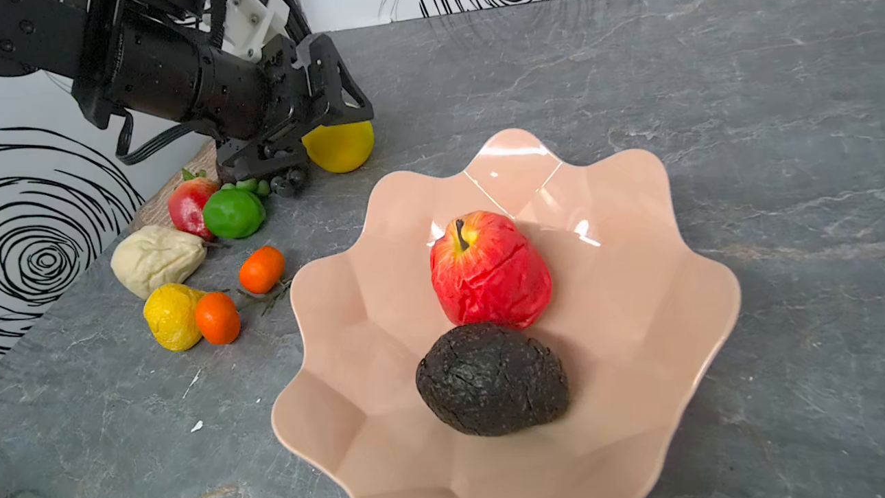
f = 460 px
the dark avocado width (centimetres) = 8
distance camera to the dark avocado (centimetres) = 23
line length the yellow lemon located at (341, 147) to the dark avocado located at (492, 380) (centimetres) = 32
farther of the yellow lemon and the peach-pink fruit bowl = yellow lemon
the red apple camera range (centimetres) = 26
